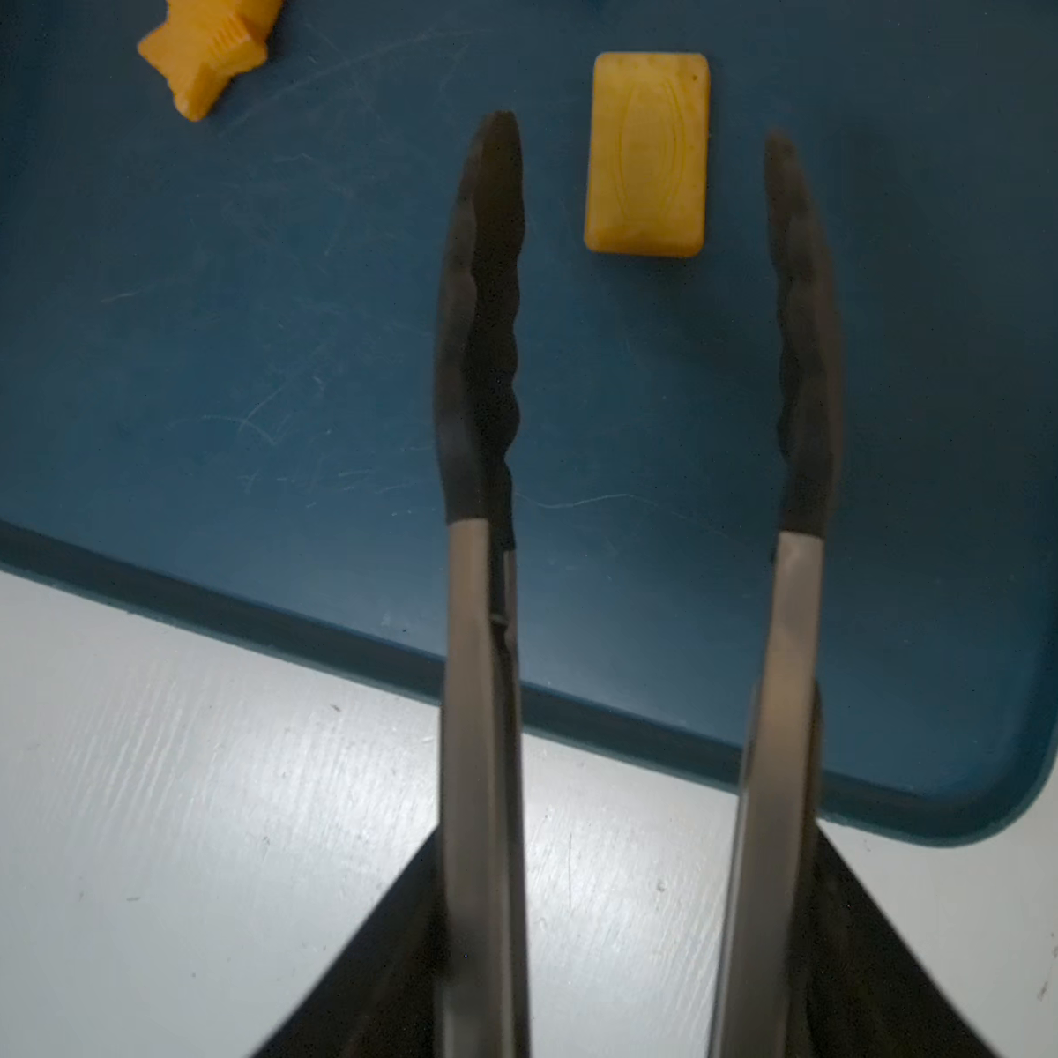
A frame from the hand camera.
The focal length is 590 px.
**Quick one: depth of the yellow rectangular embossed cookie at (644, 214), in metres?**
Approx. 0.182 m.

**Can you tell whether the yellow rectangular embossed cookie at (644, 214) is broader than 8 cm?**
No.

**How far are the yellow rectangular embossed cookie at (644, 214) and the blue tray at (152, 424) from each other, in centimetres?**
Approx. 16.9 cm.

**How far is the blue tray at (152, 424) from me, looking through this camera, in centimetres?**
Approx. 19.1 cm.

